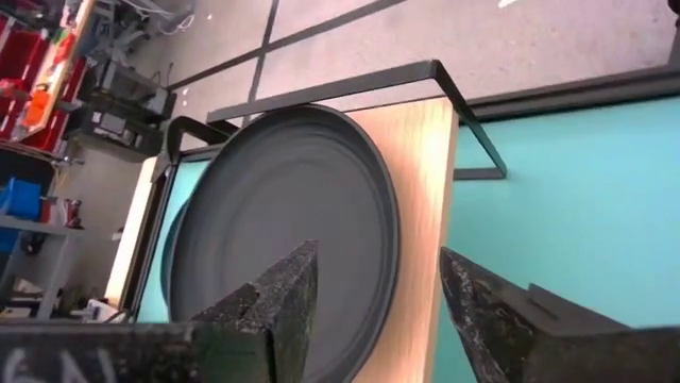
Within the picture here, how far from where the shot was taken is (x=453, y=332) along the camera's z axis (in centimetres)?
29.1

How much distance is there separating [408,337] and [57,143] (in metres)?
4.002

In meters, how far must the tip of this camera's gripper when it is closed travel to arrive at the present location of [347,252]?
0.094

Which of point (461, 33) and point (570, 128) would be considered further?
point (461, 33)

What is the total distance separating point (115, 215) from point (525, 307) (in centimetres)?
298.0

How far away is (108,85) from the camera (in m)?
2.262

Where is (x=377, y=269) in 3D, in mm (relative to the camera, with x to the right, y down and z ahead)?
(20, 41, 184)

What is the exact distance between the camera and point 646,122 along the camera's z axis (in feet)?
0.820

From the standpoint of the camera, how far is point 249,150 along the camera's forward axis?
0.270m

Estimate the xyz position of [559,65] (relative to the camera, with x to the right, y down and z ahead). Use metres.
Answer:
(0.686, -0.401, 1.068)

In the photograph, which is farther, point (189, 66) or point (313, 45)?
point (189, 66)

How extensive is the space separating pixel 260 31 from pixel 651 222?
221.8 centimetres

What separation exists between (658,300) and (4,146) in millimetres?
4166

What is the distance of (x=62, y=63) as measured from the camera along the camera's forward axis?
214.6cm

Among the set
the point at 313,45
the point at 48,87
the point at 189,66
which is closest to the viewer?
the point at 313,45

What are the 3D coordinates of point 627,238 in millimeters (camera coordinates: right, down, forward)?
(202, 32, 239)

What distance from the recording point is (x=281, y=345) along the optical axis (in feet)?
0.216

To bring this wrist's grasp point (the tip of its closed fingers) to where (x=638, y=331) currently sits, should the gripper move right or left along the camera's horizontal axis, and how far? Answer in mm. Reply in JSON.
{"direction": "right", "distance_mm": 26}

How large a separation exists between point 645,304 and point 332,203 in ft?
0.715

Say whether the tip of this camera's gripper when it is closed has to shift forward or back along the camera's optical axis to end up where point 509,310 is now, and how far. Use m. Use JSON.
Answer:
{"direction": "back", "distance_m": 0.042}

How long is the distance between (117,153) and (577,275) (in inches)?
113.64

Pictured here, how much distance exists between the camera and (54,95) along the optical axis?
6.864 feet

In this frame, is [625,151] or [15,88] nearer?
[625,151]

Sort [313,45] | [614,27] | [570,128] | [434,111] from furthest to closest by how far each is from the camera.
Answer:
[313,45], [614,27], [570,128], [434,111]

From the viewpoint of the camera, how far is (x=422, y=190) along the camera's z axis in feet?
0.615

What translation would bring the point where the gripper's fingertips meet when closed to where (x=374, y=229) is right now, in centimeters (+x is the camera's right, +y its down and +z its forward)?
(0.8, 0.2, 8.4)

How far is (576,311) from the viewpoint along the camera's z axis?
62mm
